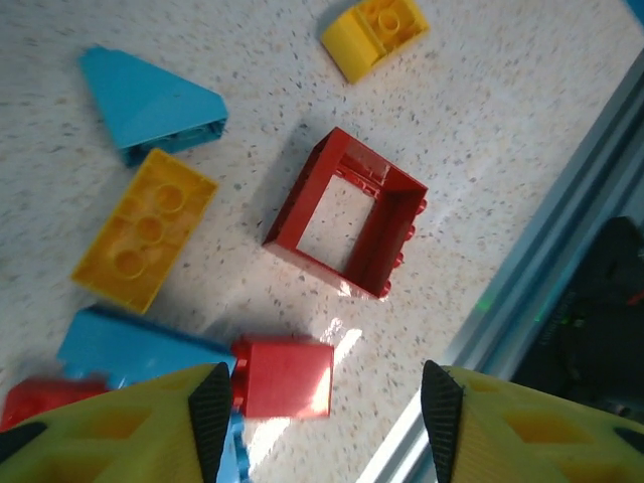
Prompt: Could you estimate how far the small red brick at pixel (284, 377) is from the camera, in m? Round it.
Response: 0.17 m

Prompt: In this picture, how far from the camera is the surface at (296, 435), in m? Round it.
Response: 0.20 m

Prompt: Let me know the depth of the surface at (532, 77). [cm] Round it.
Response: 28 cm

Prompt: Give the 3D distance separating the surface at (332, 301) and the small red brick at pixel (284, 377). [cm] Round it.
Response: 6 cm

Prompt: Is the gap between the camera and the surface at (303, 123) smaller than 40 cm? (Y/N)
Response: Y

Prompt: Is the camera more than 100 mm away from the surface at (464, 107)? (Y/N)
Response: Y

